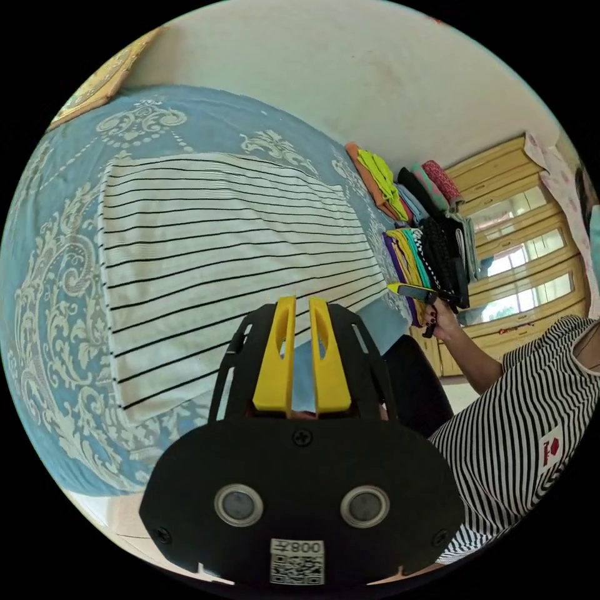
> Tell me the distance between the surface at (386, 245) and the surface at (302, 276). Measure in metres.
0.629 m
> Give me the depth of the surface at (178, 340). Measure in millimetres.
214 mm
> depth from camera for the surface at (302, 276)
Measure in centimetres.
38.7 cm
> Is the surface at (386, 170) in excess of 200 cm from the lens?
no
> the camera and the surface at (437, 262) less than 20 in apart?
no
